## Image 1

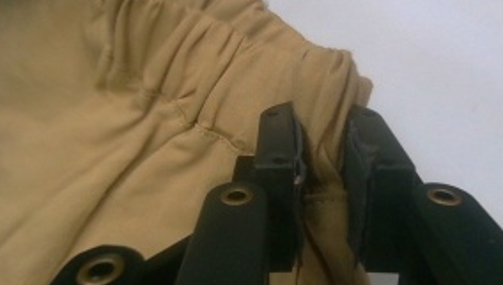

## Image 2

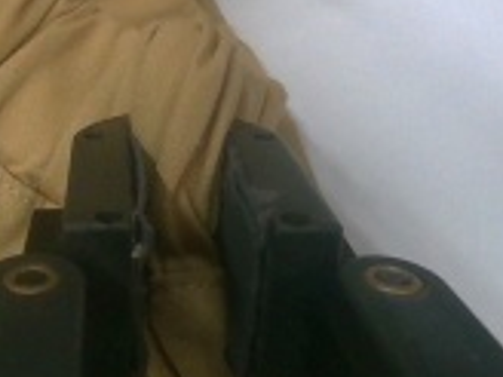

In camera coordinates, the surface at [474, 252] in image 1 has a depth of 5.6cm.
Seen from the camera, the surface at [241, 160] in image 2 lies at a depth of 9.7cm.
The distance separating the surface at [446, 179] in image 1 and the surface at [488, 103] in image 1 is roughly 6.8cm.
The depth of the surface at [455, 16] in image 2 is 16.5cm.
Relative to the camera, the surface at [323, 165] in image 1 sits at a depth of 10.1cm.
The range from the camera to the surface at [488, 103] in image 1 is 24.0cm.
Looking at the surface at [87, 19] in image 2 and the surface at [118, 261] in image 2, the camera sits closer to the surface at [118, 261] in image 2.
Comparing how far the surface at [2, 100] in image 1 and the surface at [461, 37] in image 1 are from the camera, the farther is the surface at [461, 37] in image 1.
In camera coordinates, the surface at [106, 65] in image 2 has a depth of 12.9cm.
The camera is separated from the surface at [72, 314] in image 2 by 6.4cm.
